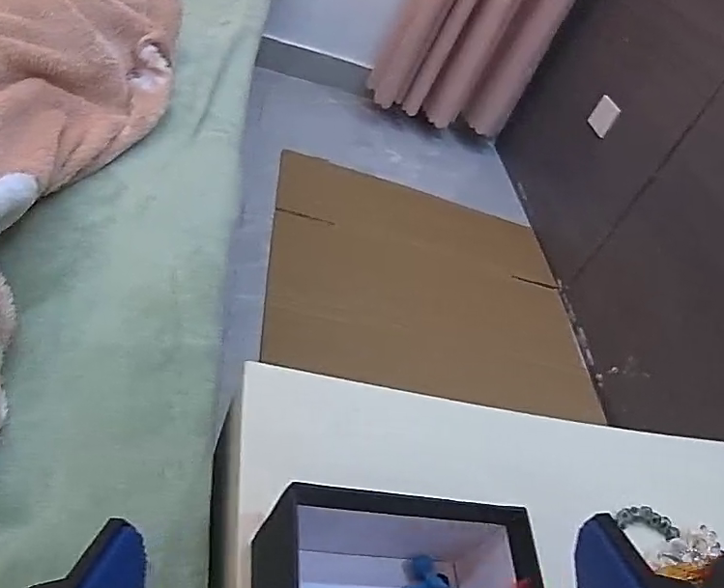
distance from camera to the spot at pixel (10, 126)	30 cm
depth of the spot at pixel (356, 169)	142 cm
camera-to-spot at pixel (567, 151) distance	146 cm
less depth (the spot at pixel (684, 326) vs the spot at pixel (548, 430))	the spot at pixel (548, 430)
